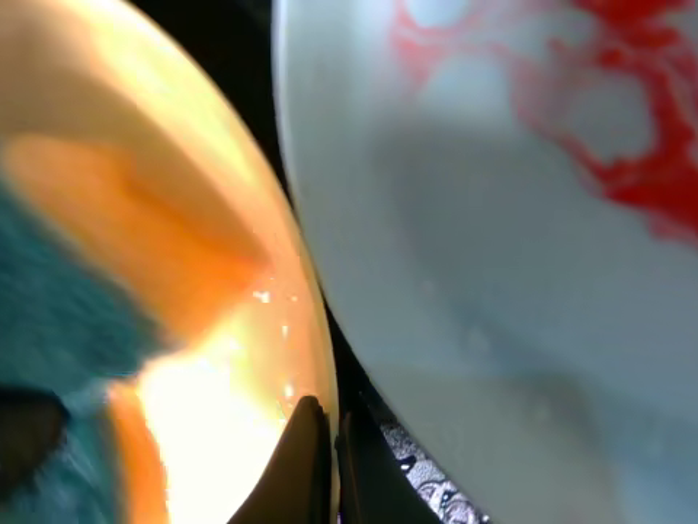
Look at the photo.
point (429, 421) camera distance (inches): 3.5
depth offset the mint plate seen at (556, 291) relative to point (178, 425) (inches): -0.8
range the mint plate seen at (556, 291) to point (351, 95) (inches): 2.0
